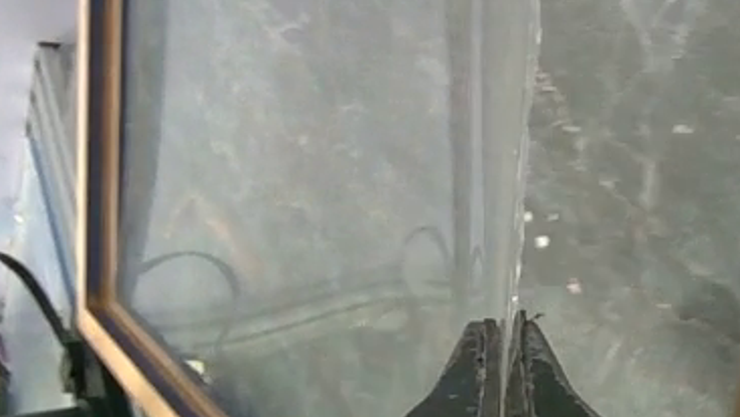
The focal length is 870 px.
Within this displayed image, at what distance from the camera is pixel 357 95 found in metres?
0.257

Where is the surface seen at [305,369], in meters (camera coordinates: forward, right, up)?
(0.292, -0.020, -0.053)

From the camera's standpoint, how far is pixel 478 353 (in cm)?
12.1

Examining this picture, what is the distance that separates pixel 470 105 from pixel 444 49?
0.019 meters

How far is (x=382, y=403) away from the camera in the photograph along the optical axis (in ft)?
0.814

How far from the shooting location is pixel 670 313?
0.505 ft

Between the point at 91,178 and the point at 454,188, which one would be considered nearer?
the point at 454,188

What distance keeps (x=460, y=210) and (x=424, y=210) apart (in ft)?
0.051

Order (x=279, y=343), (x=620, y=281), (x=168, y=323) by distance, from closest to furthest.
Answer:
1. (x=620, y=281)
2. (x=279, y=343)
3. (x=168, y=323)

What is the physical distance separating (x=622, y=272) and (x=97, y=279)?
0.376 m

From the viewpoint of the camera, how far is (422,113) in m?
0.227

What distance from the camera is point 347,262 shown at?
264 millimetres

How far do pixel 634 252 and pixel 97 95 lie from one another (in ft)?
1.219

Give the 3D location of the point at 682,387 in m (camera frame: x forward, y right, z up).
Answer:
(0.151, 0.057, -0.033)

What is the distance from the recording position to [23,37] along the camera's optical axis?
26.07 inches

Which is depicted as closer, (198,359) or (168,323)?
(198,359)

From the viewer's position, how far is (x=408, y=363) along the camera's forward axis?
23.6cm

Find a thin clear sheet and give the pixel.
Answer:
(327, 117)
